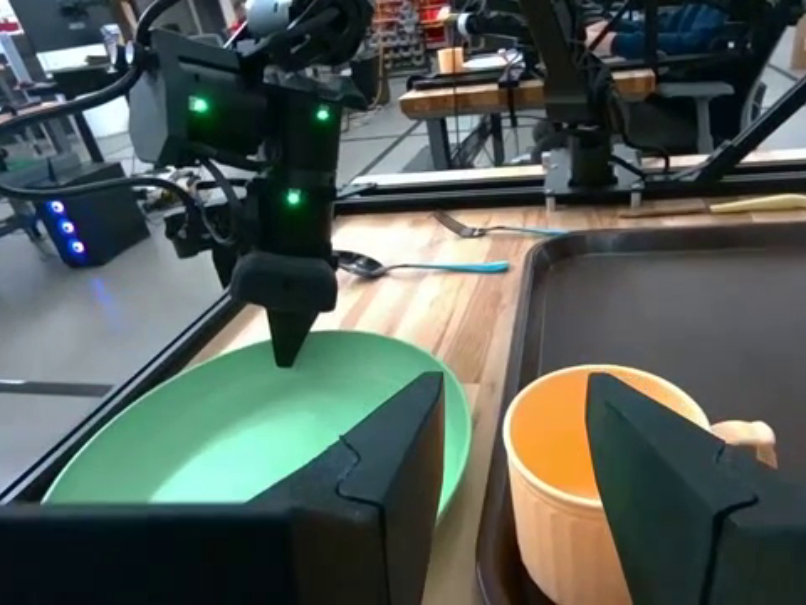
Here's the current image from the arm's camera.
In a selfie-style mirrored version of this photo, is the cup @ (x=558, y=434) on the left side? Yes.
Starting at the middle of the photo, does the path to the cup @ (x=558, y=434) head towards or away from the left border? Away from.
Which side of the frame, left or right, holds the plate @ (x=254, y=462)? Left.
